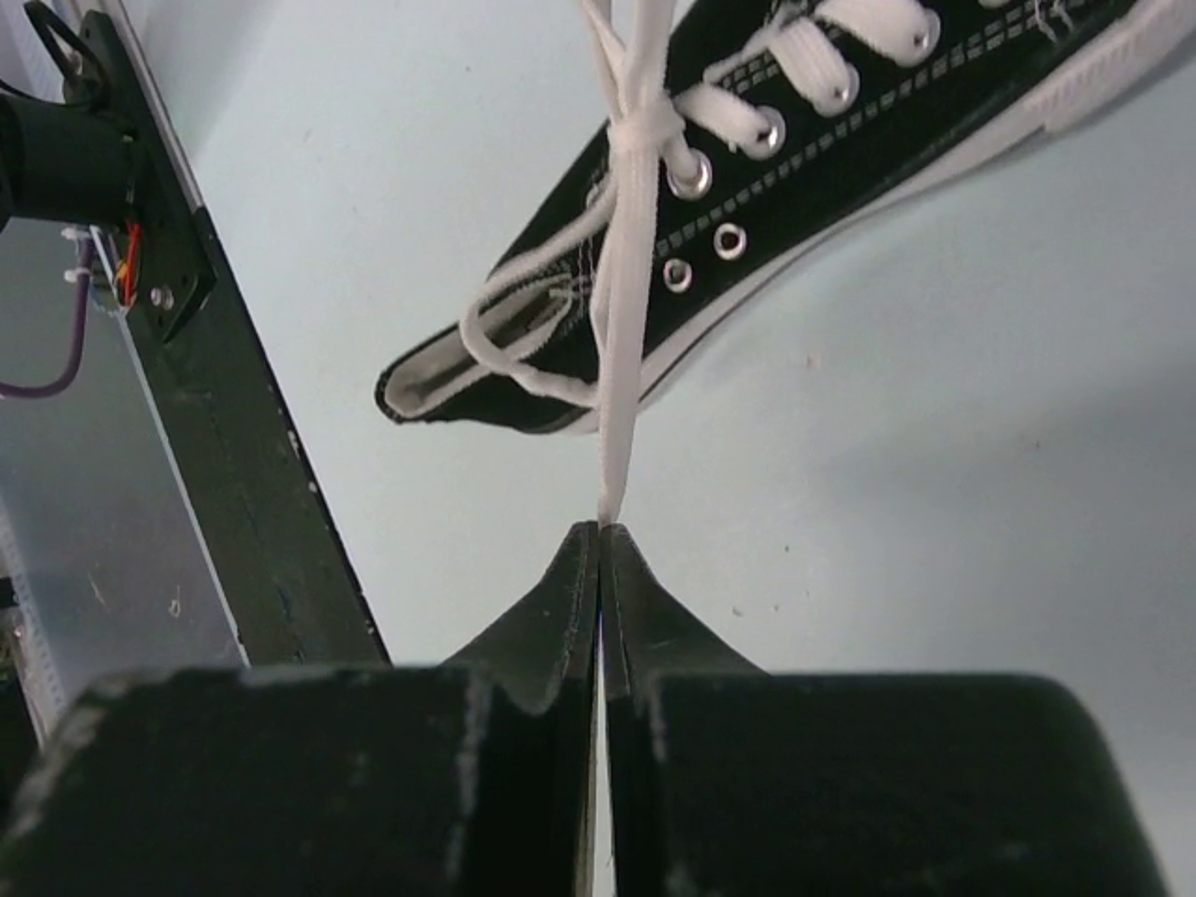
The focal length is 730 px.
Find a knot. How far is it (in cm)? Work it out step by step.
Pixel: (649, 126)
Edges: (612, 150), (676, 111)
Size in pixels = √((676 - 612)² + (150 - 111)²) = 75 px
True size ≈ 1.5 cm
Depth = focal length × true size / size in pixels = 730 × 1.5 / 75 = 14.6 cm
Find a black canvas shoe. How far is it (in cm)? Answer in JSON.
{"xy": [819, 116], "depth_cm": 15.0}
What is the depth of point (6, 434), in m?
0.64
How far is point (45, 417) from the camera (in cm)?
57.9
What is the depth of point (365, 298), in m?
0.33
